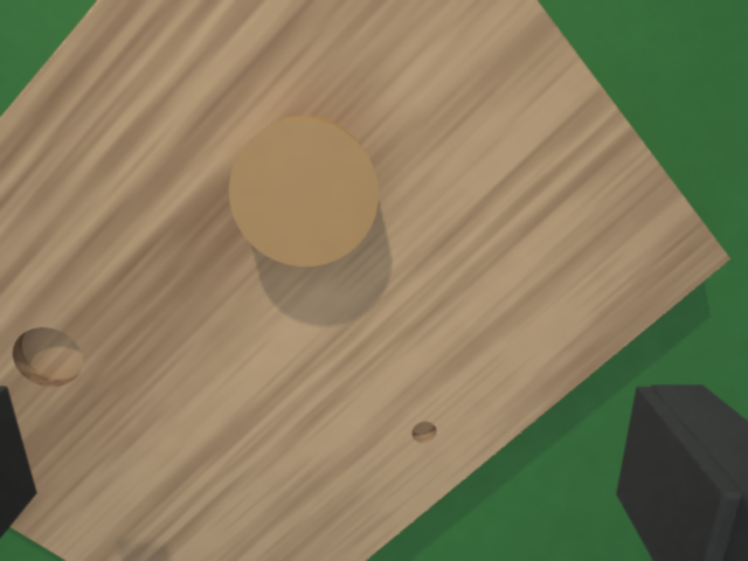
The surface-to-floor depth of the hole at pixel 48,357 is 0.4 cm.
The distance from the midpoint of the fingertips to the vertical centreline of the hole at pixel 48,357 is 6.6 cm.
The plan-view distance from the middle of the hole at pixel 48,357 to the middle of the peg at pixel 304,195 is 7.5 cm.
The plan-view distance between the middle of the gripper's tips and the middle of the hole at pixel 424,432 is 4.0 cm.
